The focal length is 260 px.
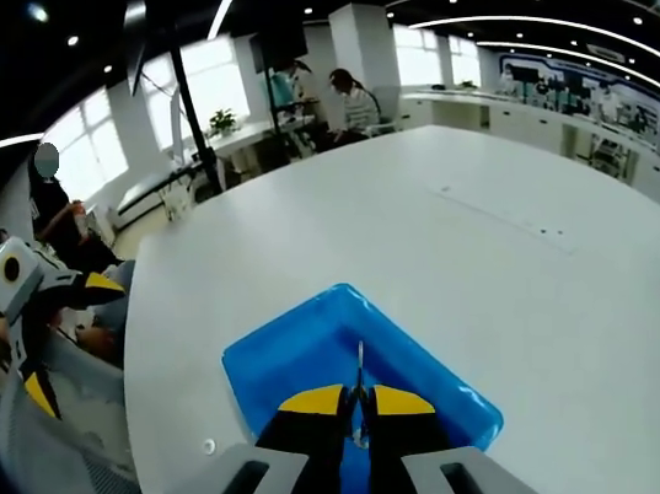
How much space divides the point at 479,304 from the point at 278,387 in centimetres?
21.0

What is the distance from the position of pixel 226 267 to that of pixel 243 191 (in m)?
0.344

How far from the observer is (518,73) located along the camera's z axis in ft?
10.552

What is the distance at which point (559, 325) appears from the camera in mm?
174

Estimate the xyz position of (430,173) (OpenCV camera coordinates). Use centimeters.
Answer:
(21.7, -16.3, 52.2)

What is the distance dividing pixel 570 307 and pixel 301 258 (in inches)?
13.53

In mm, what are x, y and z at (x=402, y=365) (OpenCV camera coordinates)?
(53, 88, 172)

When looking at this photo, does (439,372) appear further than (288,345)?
No

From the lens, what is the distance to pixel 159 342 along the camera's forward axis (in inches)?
10.62

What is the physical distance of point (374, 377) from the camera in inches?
7.45

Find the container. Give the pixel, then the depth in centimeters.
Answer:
[290, 358], 21.4 centimeters

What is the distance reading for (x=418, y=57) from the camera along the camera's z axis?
167.11 inches

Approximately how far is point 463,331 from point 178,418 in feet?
0.952

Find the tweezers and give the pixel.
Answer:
[359, 371]

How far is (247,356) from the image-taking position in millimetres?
187

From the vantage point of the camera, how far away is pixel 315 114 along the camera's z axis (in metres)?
2.100

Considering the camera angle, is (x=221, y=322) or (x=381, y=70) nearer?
(x=221, y=322)

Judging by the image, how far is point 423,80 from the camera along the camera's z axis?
4.550m

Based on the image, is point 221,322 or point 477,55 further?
point 477,55
